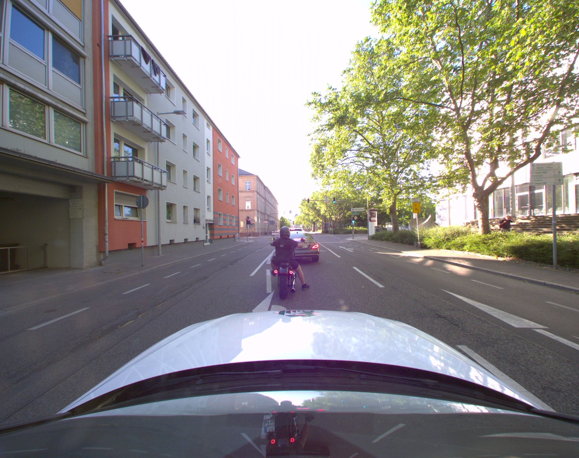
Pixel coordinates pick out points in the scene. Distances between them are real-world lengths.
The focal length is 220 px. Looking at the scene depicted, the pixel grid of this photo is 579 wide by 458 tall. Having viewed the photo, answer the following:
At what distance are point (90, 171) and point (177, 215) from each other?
6.53m

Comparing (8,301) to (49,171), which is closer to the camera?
(8,301)

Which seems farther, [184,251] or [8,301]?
[184,251]

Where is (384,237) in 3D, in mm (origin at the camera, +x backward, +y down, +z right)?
(-21796, 997, 9163)

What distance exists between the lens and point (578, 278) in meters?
5.96

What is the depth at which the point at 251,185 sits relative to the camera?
4871 centimetres

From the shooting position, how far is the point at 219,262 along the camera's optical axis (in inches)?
429

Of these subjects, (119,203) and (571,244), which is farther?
(119,203)

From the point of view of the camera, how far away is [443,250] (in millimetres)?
12909

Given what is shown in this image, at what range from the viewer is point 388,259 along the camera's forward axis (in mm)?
10333

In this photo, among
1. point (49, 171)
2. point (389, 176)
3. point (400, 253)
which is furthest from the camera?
point (389, 176)

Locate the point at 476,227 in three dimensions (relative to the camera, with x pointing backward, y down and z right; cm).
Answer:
(-1296, -3, 1095)

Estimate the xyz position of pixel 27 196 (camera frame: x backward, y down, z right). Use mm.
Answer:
(-9103, -1318, -11175)

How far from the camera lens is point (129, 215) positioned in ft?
38.1

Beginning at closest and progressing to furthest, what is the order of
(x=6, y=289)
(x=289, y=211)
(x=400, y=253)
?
1. (x=6, y=289)
2. (x=400, y=253)
3. (x=289, y=211)

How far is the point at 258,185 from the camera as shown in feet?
169

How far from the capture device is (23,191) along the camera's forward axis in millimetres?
7364

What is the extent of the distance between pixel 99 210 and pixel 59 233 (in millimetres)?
1646

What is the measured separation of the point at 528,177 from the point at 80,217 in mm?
16663

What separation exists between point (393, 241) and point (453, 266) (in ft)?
37.4

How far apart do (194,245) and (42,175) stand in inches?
449

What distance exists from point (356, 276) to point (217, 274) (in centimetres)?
480

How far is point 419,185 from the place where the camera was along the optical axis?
2020 cm
